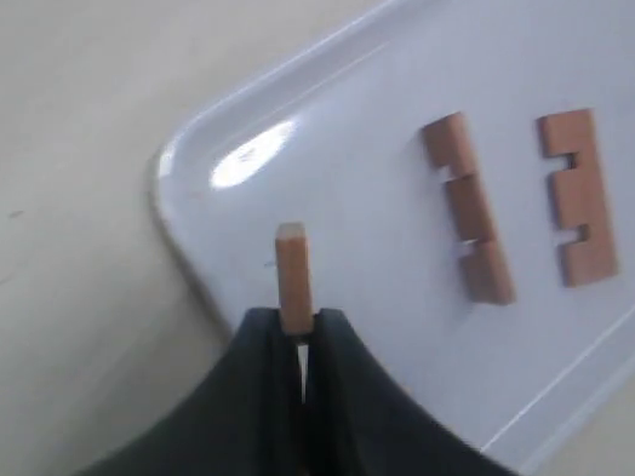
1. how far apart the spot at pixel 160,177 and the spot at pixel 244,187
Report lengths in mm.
31 millimetres
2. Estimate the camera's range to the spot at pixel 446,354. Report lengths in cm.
24.4 centimetres
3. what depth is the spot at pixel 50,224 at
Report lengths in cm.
20.6 centimetres
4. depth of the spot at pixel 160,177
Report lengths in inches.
8.5 inches
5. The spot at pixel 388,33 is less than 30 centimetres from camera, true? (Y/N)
Y
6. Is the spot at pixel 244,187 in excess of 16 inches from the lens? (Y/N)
N
